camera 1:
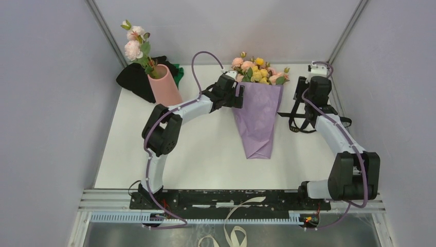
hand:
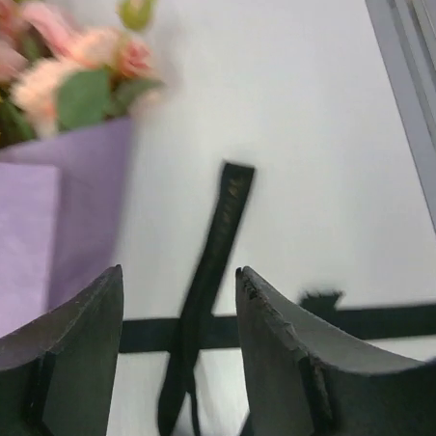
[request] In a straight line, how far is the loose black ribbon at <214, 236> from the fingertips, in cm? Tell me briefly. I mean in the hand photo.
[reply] The fingertips are 16.9 cm from the loose black ribbon at <214, 236>.
